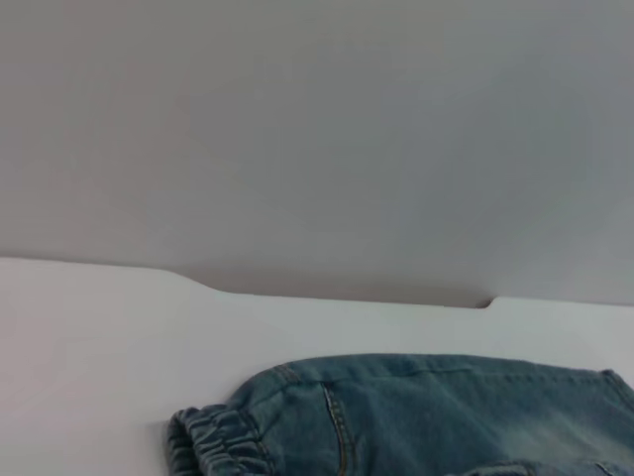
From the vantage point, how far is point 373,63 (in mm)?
413

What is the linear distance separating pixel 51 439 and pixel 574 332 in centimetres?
56.1

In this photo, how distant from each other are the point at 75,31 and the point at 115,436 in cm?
22.1

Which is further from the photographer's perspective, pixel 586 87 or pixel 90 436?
pixel 586 87

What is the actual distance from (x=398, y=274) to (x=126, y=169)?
281 mm

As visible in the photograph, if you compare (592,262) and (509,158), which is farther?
(592,262)

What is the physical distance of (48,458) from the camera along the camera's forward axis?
0.303 m

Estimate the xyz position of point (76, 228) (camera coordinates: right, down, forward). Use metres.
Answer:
(-0.158, -0.008, 0.413)

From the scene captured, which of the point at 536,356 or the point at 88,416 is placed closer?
the point at 88,416

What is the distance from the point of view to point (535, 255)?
0.646m

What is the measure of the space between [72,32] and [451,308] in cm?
42.4

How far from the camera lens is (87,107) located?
1.189ft

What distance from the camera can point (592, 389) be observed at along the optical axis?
0.563 meters

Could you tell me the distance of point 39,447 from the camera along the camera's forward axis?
0.306 meters

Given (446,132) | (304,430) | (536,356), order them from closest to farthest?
1. (304,430)
2. (446,132)
3. (536,356)

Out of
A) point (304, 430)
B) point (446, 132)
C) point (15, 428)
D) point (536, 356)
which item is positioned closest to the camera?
point (15, 428)

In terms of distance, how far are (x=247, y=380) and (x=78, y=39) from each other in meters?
0.228

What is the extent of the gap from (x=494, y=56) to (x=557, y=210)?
0.736 ft

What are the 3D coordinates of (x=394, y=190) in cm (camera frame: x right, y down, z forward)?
(7.1, -4.1, 50.0)

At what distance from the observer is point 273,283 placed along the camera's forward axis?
514 mm

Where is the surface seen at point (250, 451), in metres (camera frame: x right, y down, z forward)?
(-0.033, 0.118, 0.339)

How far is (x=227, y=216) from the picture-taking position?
45.2cm

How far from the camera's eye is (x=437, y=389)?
46.1 cm
